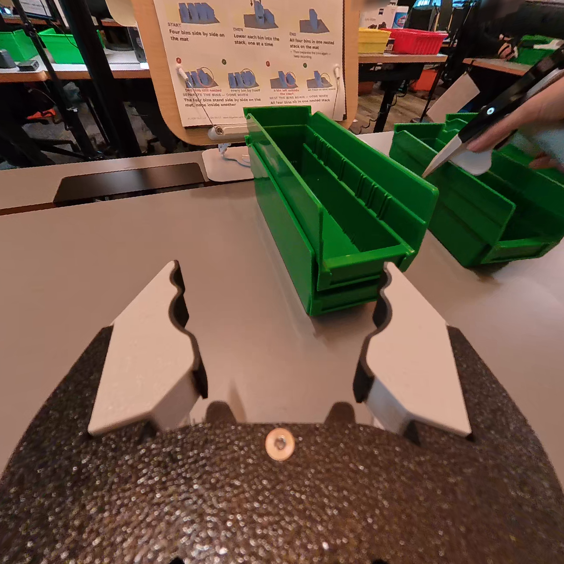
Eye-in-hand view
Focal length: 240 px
Q: What's nearer the camera in this picture, the surface at column 416, row 385 or the wooden board at pixel column 156, row 65?
A: surface at column 416, row 385
Q: Could you estimate how far the surface at column 209, row 156 is from the camera? I need it in centimetres. Digits only.
A: 54.1
Q: which one is more distant the surface at column 108, row 17 or the surface at column 53, row 54
A: surface at column 108, row 17
Q: Okay, the surface at column 103, row 281 versus the surface at column 411, row 356: which one's closer to the camera?
A: surface at column 411, row 356
Q: dist the wooden board at pixel column 156, row 65 to the surface at column 53, row 54? I need it in centimetres. Digits only.
A: 144.8
Q: In this picture, how far from the camera is the surface at column 151, row 66? I need it in centimetres. Digits only.
A: 32.8
